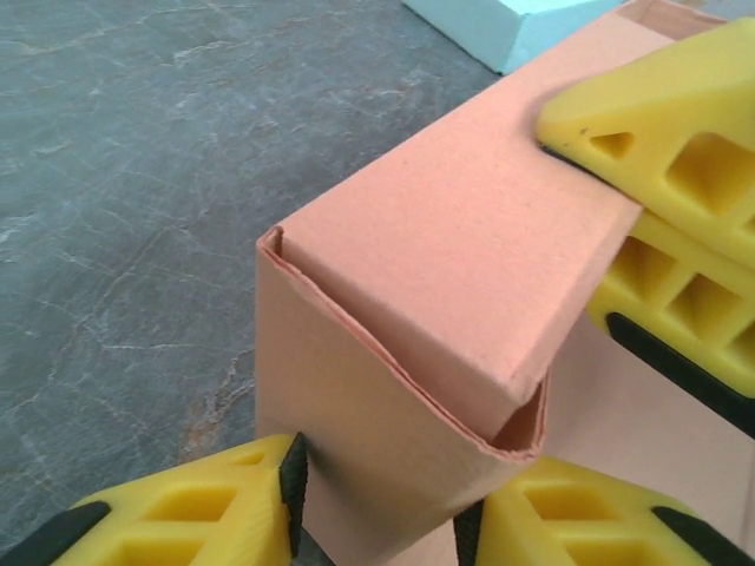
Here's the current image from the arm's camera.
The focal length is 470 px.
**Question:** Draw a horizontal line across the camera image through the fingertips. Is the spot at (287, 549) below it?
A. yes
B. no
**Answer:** A

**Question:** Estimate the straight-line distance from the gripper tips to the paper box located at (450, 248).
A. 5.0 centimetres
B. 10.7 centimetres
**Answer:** A

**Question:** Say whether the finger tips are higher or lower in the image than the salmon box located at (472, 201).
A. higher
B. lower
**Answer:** B

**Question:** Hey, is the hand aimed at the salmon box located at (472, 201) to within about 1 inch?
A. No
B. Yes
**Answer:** A

